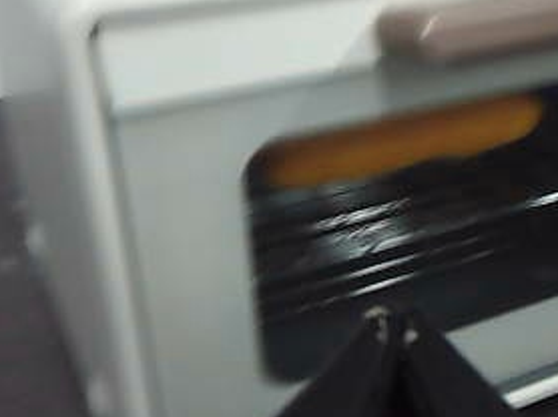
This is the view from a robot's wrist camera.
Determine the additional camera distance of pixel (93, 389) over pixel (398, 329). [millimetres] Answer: 222 millimeters
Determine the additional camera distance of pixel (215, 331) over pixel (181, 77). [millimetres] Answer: 41 millimeters
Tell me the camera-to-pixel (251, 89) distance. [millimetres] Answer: 245 millimeters
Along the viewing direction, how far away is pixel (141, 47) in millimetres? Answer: 229 millimeters
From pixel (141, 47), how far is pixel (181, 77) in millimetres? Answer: 13 millimeters
